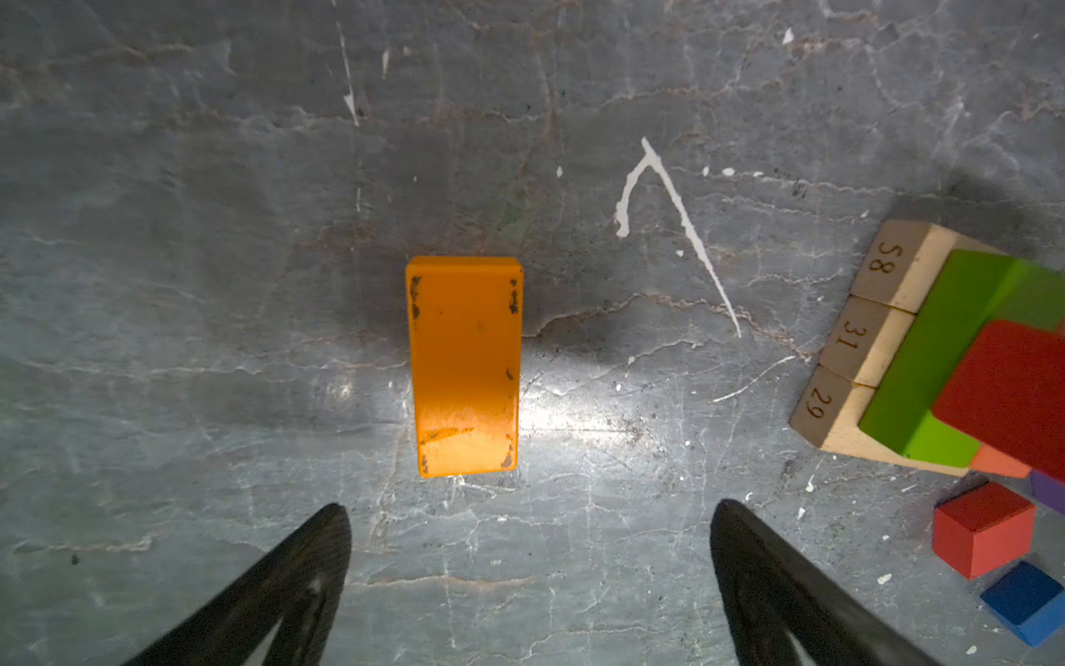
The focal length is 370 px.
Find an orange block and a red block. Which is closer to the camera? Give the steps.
Orange block: at (463, 292), depth ~ 9.3 cm
Red block: at (967, 539), depth ~ 16.4 cm
Comparison: 9.3 < 16.4
Closer to the camera: orange block
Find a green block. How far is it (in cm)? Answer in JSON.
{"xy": [941, 331], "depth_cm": 11.2}
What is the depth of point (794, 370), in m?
0.135
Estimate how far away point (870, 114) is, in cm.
11.2
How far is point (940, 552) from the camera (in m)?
0.178
